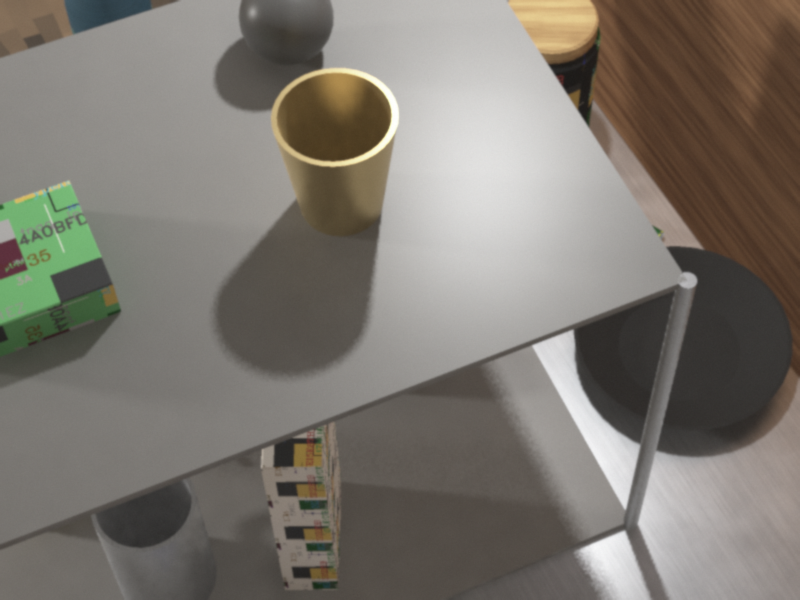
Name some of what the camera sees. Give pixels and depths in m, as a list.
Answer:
- plate (714, 352): 1.208 m
- cup (335, 133): 0.897 m

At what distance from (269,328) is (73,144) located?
0.18m

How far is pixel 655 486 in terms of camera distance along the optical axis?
3.777 ft

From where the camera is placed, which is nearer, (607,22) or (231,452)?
(231,452)

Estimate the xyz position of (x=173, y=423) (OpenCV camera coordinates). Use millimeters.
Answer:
(-119, 65, 833)

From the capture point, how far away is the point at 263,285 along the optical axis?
2.888ft

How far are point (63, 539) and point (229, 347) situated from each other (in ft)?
1.12

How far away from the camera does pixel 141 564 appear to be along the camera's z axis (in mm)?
1016

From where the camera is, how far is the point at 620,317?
4.016 feet

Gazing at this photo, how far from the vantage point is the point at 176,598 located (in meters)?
1.07

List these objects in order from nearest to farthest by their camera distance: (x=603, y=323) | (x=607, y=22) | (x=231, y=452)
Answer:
(x=231, y=452) → (x=603, y=323) → (x=607, y=22)

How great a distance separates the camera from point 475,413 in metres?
1.18

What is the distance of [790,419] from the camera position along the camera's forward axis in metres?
1.18

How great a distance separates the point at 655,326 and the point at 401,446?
0.723ft

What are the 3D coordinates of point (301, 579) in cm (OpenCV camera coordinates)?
(-6.7, 19.1, 109.0)

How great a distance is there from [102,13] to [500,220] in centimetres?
47.3

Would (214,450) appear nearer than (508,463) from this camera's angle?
Yes

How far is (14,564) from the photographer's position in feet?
3.68
